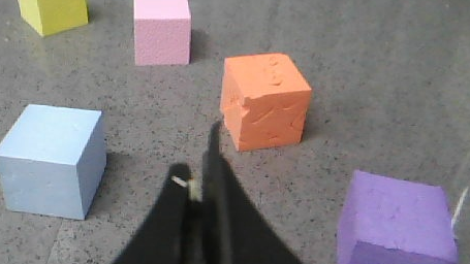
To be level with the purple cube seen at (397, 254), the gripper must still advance 0.15 meters.
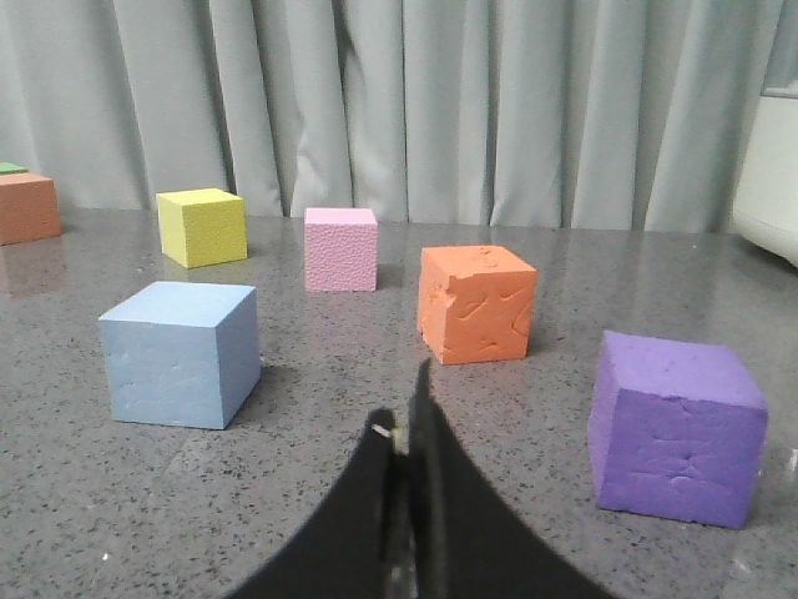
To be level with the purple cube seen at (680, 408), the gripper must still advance 0.12 meters.
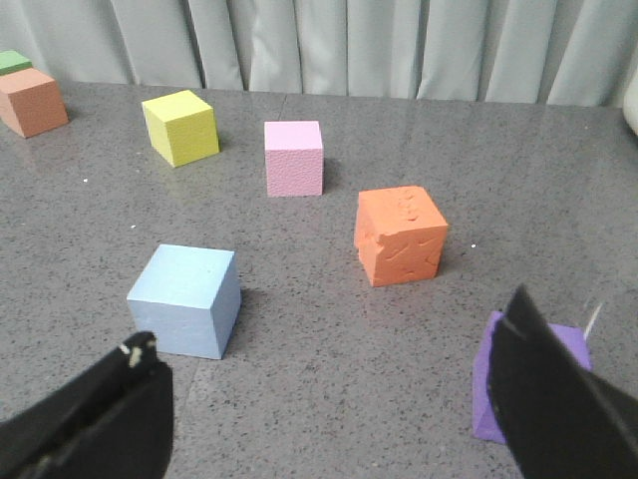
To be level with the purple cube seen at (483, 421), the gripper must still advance 0.15 meters.
